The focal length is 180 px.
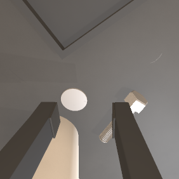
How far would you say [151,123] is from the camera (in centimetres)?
19.4

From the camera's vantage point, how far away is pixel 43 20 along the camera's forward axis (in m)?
0.15

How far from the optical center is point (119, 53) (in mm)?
160

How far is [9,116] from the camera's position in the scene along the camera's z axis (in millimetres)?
202

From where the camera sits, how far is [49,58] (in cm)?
16.8

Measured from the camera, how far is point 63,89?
18.2cm

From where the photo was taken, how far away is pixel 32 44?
0.16 metres

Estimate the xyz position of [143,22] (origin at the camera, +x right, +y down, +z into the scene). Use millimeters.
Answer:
(44, -54, 146)

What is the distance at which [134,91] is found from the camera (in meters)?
0.17

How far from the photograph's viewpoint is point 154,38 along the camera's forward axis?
151 mm
